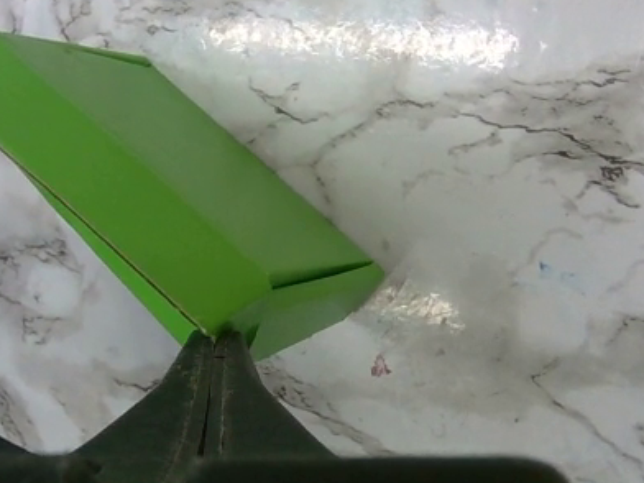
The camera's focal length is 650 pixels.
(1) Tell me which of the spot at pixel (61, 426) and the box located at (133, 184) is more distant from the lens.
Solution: In terms of distance to the camera, between the spot at pixel (61, 426) and the box located at (133, 184) the larger belongs to the spot at pixel (61, 426).
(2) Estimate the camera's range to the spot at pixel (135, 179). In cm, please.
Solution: The depth at the spot at pixel (135, 179) is 15.5 cm.
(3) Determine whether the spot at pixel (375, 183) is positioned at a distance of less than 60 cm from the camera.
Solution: yes
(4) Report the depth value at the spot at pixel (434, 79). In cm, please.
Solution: In camera coordinates, the spot at pixel (434, 79) has a depth of 21.0 cm.
